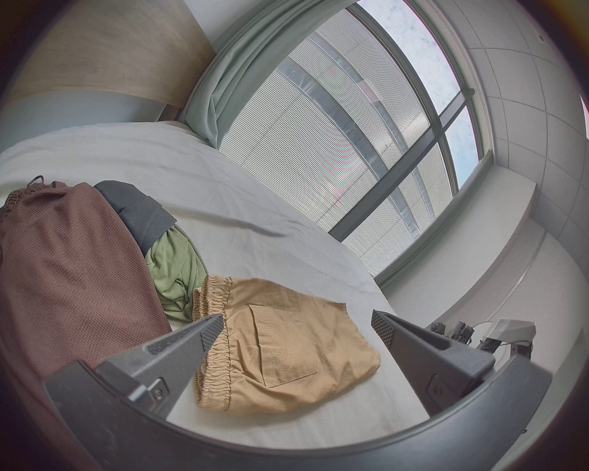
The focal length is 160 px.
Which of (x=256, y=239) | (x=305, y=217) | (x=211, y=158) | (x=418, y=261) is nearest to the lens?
(x=256, y=239)

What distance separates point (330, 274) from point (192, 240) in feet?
1.822

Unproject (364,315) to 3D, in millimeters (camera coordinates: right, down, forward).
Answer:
(293, 335, 587)

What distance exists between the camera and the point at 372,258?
179.1 centimetres

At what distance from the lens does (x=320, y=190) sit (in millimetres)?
1289

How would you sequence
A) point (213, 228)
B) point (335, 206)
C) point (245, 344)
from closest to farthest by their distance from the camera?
point (245, 344) < point (213, 228) < point (335, 206)

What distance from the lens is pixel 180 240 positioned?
0.219 metres

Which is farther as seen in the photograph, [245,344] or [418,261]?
[418,261]

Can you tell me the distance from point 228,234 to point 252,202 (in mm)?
292

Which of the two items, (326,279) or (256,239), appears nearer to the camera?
(256,239)

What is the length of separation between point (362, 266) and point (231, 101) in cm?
164.1

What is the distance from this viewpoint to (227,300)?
0.598ft

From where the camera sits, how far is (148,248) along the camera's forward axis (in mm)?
163

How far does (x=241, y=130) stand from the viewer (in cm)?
89.6

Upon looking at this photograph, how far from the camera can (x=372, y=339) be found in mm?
470

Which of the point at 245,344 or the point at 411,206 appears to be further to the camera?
the point at 411,206

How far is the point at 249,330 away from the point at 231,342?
0.040m

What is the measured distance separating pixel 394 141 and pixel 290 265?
1482 millimetres

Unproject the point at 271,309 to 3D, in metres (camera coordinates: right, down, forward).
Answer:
(-0.040, 0.129, 0.260)

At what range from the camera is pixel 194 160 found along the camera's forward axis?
52.0cm

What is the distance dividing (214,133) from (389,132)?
1.371 meters

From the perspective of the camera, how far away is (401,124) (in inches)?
42.36

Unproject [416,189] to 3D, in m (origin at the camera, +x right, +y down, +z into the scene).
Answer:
(1.310, -0.497, 1.408)
